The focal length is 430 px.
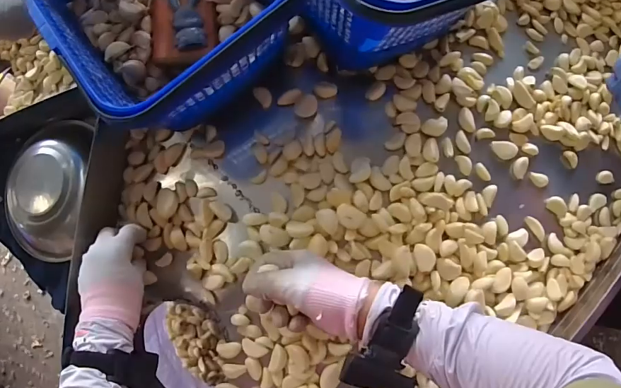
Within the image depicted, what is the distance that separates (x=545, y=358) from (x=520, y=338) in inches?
1.10

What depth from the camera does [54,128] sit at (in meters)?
0.572

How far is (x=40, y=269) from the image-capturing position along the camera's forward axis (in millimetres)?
521

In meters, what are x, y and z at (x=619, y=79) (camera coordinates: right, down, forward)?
(0.356, -0.144, 0.395)

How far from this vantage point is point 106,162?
0.472m

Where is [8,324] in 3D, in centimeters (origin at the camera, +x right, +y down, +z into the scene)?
(-111.5, 45.4, 126.2)

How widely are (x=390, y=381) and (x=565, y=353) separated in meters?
0.166

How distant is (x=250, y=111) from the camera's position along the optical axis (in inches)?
20.30

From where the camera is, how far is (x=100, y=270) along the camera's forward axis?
1.407 feet

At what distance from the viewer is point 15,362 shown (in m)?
1.230

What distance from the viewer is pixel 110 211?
0.498 meters

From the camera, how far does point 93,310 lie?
0.404m

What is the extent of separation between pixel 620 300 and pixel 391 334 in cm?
36.4

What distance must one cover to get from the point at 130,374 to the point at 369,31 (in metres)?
0.425

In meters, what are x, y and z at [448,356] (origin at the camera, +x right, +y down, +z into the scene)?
(0.119, 0.134, 0.335)

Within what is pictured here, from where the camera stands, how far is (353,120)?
612 mm
